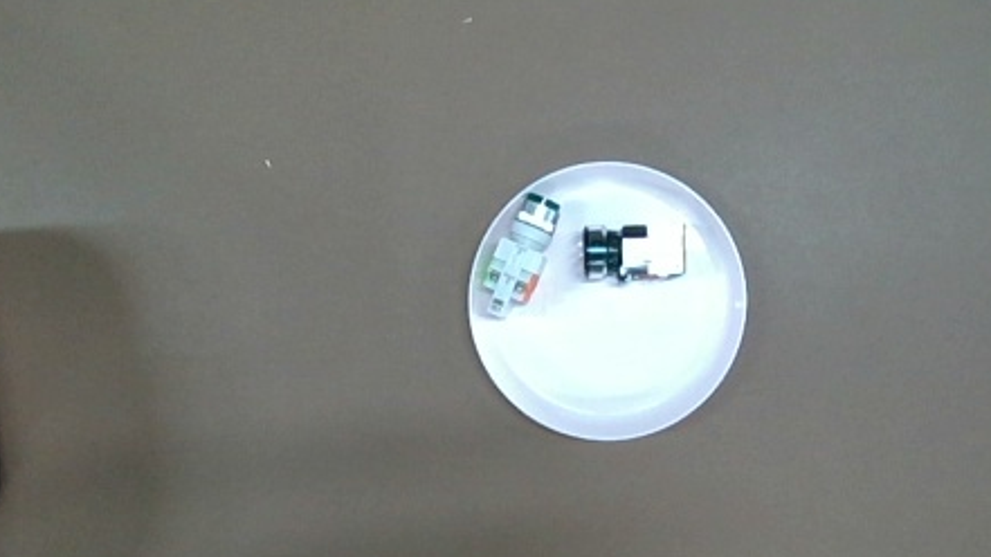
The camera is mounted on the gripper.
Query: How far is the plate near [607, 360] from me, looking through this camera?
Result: Roughly 59.5 centimeters.
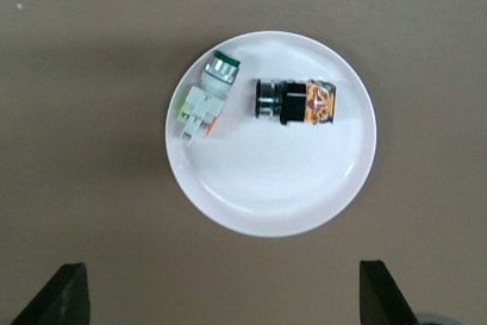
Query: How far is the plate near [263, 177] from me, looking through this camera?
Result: Roughly 42.7 centimeters.
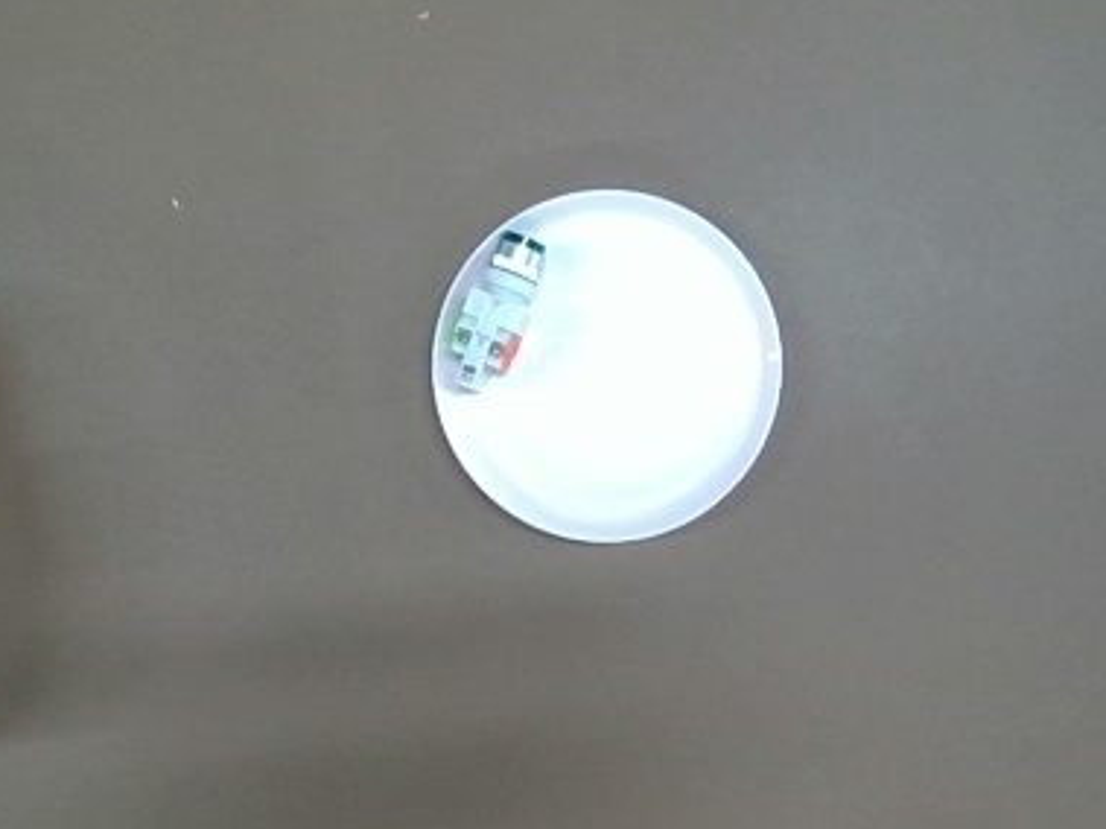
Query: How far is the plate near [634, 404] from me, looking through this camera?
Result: Roughly 61.1 centimeters.
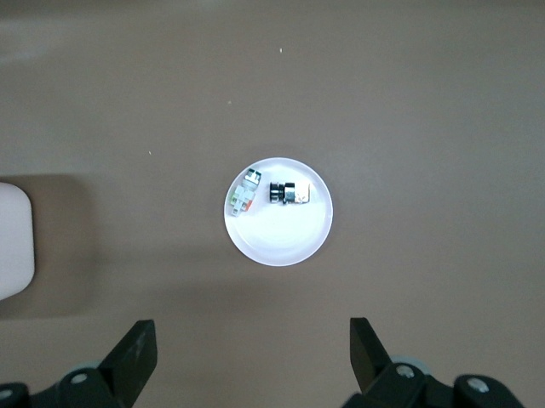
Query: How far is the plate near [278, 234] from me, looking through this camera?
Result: Roughly 57.5 centimeters.
